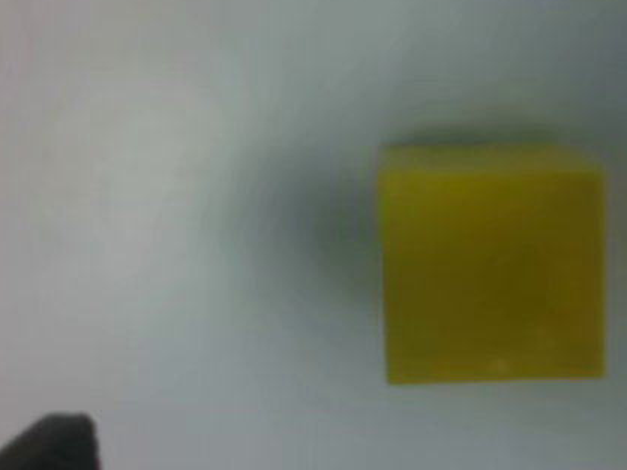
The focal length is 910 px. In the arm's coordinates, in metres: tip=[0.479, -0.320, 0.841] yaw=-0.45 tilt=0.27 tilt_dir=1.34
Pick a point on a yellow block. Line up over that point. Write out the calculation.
Yellow block: pixel (492, 231)
Going straight down, the gripper lands at: (401, 358)
Offset right in the picture ~ 0.016 m
Offset up in the picture ~ 0.023 m
Picture right, in the arm's axes = (cos(yaw), sin(yaw)) = (cos(-0.45), sin(-0.45)) = (0.900, -0.435)
Picture up, in the arm's axes = (-sin(yaw), cos(yaw)) = (0.435, 0.900)
Move = offset right * picture right + offset up * picture up = 0.016 * (0.900, -0.435) + 0.023 * (0.435, 0.900) = (0.024, 0.014) m
Goal = tip + move = (0.479, -0.320) + (0.024, 0.014) = (0.503, -0.306) m
Length of the move = sqrt(0.024**2 + 0.014**2) = 0.028 m
Already lined up (within 0.02 m)? 0.028 >= 0.02, so no
